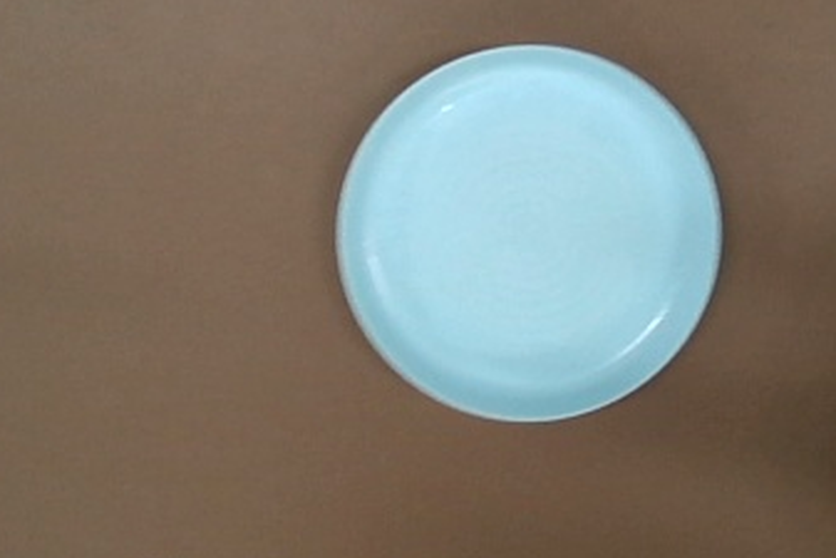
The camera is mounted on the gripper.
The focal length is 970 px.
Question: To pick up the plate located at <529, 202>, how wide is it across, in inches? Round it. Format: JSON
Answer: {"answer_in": 7}

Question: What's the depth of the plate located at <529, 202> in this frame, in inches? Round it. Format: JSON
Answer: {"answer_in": 19}

